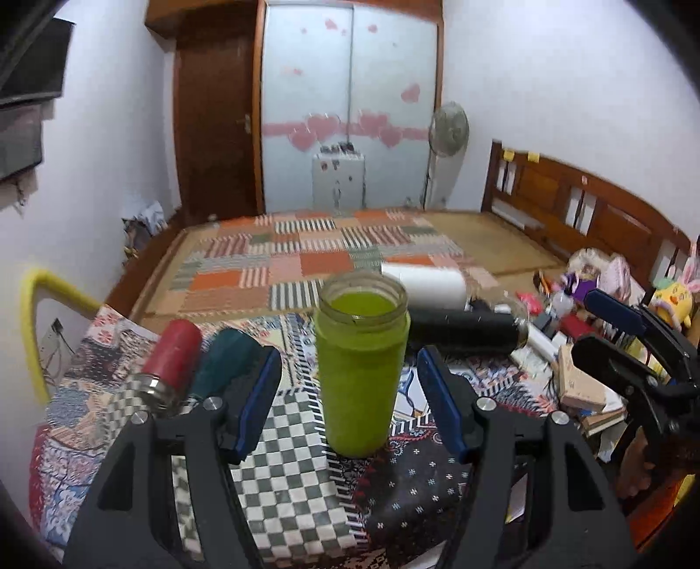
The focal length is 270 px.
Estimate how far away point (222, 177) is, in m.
2.38
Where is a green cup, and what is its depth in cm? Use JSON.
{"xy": [361, 318], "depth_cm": 14.4}
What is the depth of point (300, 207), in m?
2.18
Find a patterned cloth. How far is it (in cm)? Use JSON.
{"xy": [312, 504], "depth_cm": 18.0}
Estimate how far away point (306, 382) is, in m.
0.31
